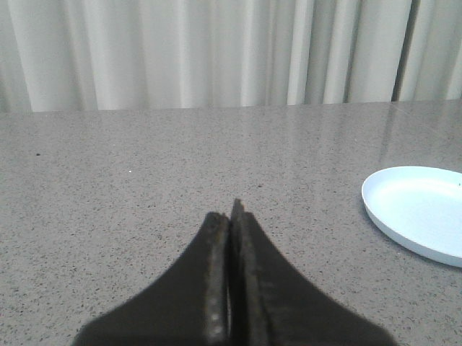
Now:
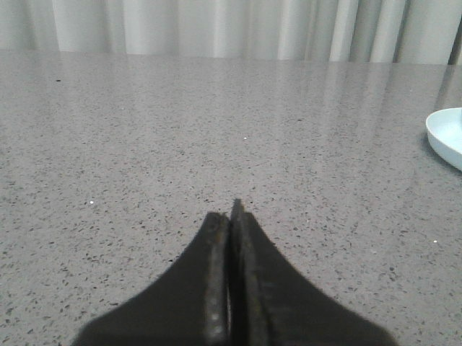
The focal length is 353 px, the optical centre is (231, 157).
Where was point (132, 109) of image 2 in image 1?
[110, 184]
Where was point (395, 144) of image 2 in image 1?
[338, 208]
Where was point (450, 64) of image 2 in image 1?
[393, 101]
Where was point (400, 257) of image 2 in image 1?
hidden
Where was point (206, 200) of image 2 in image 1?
hidden
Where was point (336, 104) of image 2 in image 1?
[291, 163]
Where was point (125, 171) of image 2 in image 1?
[111, 263]
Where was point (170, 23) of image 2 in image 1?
[138, 78]
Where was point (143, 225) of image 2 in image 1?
hidden
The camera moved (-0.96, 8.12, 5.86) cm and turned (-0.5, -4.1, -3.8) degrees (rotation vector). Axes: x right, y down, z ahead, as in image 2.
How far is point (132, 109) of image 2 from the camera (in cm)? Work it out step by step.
Match in image 1: (110, 184)
Lens distortion: small
Without the rotation = (110, 184) rotated by (0.5, 4.1, 3.8) degrees = (136, 173)
Shift in y = 173 - 109 = 64 px
Pixels from centre = 173 - 157 = 16 px
Depth = (focal length * move down - pixels from centre * move ahead) / shift = (353 * 8.12 - 16 * 5.86) / 64 = (2866.36 - 93.76) / 64 = 2772.6 / 64 = 43.3 cm
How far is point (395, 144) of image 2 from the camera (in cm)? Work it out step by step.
Match in image 1: (338, 208)
Lens distortion: small
Without the rotation = (338, 208) rotated by (0.5, 4.1, 3.8) degrees = (362, 214)
Shift in y = 214 - 144 = 70 px
Pixels from centre = 214 - 157 = 57 px
Depth = (focal length * move down - pixels from centre * move ahead) / shift = (353 * 8.12 - 57 * 5.86) / 70 = (2866.36 - 334.02) / 70 = 2532.34 / 70 = 36.2 cm
